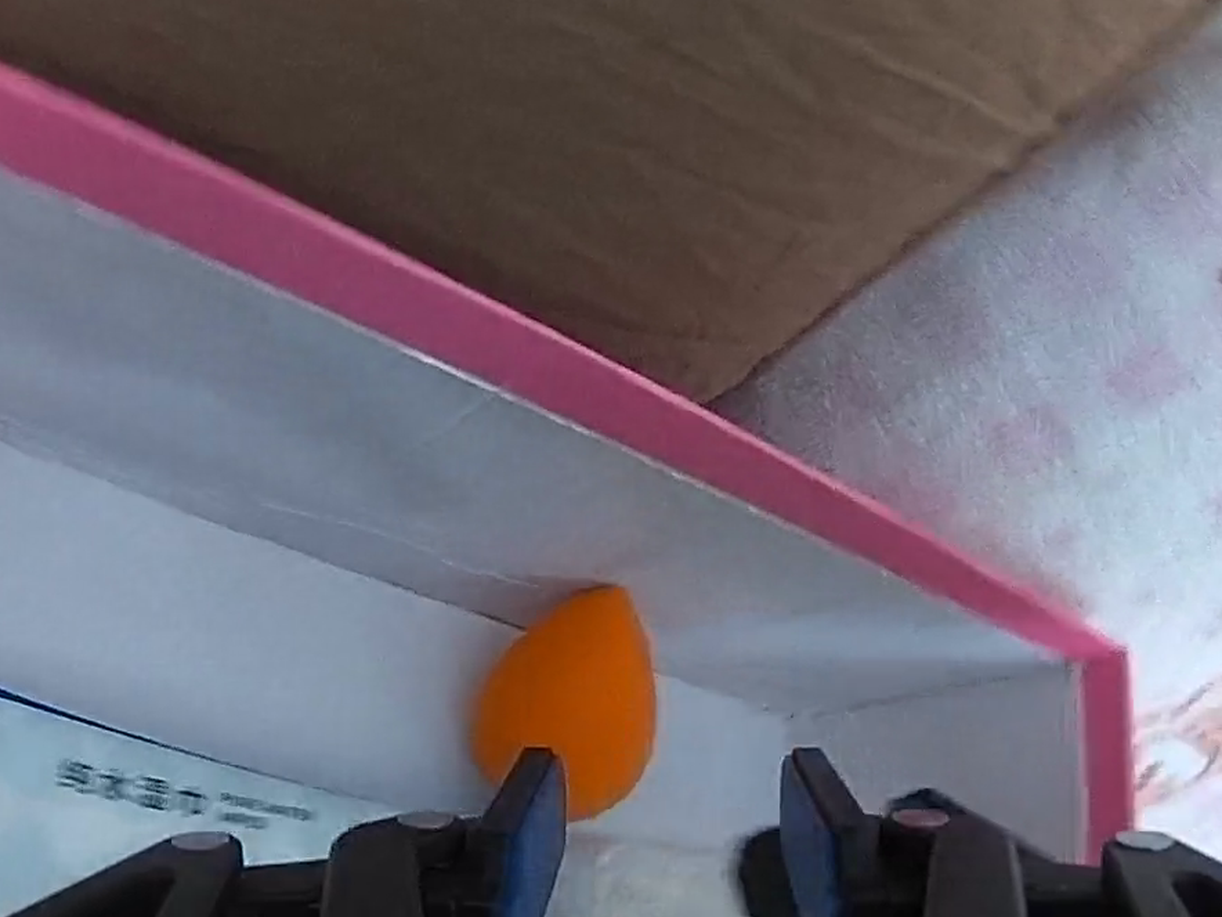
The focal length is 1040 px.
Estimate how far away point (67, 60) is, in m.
0.097
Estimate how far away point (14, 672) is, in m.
0.165
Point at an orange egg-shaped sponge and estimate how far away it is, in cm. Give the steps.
Location: (570, 688)
Opposite edges: (499, 659), (654, 730)
Size in the image = sqrt((654 - 499)^2 + (730 - 659)^2) = 170 px
Physical size: about 3.6 cm
Distance from the camera = focal length * physical size / size in the image = 1040 * 3.6 / 170 = 22.0 cm
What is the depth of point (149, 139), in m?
0.099
